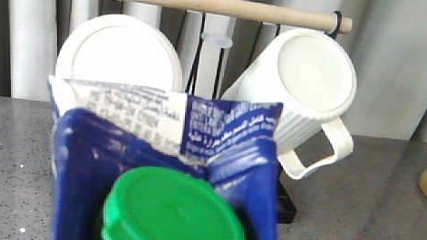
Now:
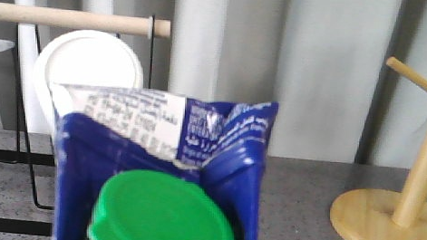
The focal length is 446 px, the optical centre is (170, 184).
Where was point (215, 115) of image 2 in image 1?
moved
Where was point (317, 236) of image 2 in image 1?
[421, 209]
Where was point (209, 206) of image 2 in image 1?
moved
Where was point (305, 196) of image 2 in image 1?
[391, 172]
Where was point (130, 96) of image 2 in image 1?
moved
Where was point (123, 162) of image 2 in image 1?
moved
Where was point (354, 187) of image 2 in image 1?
[422, 162]
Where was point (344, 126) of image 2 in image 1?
[410, 108]
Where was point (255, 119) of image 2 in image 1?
moved
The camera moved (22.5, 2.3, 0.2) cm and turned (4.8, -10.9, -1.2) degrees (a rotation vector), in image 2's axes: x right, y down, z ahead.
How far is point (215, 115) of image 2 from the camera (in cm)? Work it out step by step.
Same point in image 1: it moved, so can't triangulate
Depth by eye ≈ 12.6 cm
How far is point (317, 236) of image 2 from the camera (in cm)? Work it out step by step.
Same point in image 1: (421, 209)
Lens distortion: small
Corrected for the turn = (421, 209) rotated by (-4.8, 10.9, 1.2) degrees = (550, 260)
Disparity in x = 550 - 317 = 233 px
Pixels from centre = 550 - 170 = 380 px
Depth = (focal length · move right - pixels from centre · move ahead) / disparity = (446 · 22.5 - 380 · 0.2) / 233 = (10035 - 76) / 233 = 9959 / 233 = 42.7 cm
